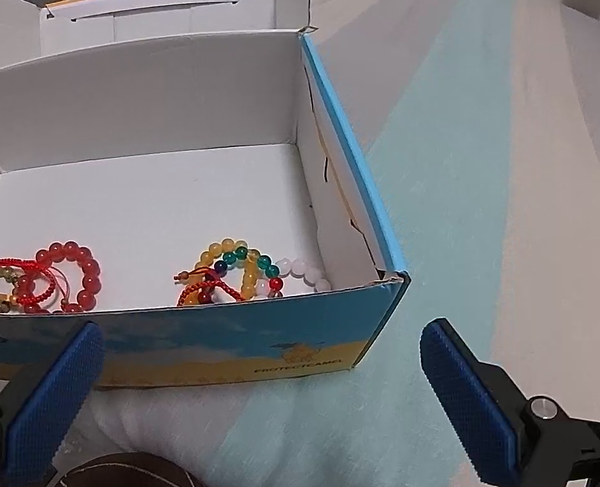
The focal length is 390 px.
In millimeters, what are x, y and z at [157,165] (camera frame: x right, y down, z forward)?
(-135, -74, 349)

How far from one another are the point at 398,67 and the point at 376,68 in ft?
0.120

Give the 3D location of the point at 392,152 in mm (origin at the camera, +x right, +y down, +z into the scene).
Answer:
(95, -91, 383)

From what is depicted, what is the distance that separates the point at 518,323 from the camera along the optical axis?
27.5 centimetres

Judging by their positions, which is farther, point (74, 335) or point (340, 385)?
point (340, 385)

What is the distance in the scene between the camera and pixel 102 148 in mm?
339

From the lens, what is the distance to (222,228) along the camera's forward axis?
0.312 meters

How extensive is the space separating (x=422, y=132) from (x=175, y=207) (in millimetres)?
276

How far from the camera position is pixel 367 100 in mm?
443

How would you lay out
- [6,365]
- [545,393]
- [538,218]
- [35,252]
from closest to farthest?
[6,365]
[545,393]
[35,252]
[538,218]

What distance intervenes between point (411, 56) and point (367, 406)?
1.683 ft

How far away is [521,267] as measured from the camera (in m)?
0.307

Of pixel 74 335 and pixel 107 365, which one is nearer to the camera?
pixel 74 335

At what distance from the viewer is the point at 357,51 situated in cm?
53.4

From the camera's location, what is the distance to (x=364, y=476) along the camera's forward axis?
0.214 metres

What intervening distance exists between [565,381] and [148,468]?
0.310 m

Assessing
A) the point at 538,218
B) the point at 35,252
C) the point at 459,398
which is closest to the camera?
the point at 459,398

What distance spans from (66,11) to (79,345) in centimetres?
55.2

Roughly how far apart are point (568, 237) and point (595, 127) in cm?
32.6

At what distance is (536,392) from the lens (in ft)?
0.791

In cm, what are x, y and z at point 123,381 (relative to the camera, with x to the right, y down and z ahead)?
(-10.7, 8.7, 21.5)

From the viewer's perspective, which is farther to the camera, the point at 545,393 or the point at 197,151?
the point at 197,151

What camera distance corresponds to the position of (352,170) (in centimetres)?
20.1
